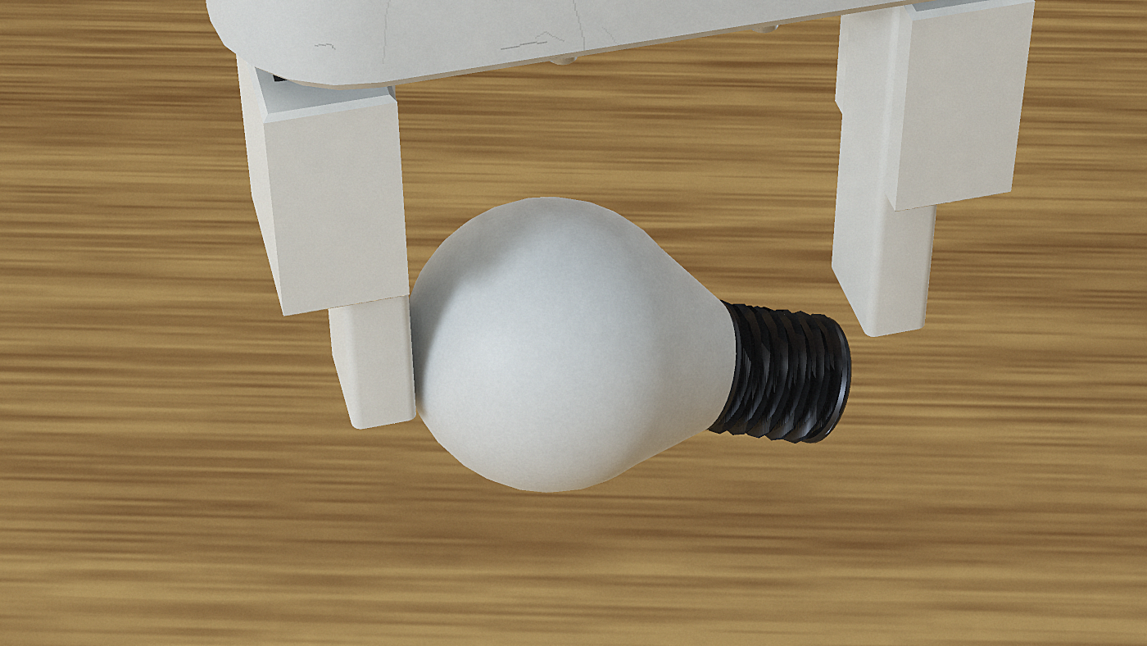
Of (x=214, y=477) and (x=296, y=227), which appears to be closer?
(x=296, y=227)

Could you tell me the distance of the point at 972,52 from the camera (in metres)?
0.464

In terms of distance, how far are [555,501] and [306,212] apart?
0.193 metres

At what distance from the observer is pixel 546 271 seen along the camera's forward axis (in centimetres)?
48.3

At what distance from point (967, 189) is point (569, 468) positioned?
3.43 inches

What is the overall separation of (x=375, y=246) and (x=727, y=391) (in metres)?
0.084

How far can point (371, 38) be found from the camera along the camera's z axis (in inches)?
16.57

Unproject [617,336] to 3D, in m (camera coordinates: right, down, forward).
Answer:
(0.008, 0.002, 0.483)

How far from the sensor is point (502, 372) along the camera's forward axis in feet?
1.580

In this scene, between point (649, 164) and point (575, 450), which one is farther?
point (649, 164)

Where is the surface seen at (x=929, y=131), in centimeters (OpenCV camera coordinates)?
(6.2, -3.3, 47.4)

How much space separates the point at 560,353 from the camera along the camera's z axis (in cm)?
48.0

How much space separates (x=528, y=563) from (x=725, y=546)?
0.045 meters

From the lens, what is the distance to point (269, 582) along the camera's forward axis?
0.603 meters

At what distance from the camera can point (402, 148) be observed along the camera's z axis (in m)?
0.775

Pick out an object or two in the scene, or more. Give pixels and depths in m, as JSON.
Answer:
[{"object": "bulb", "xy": [600, 351], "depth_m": 0.481}]

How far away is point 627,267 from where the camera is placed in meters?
0.488

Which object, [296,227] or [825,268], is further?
[825,268]
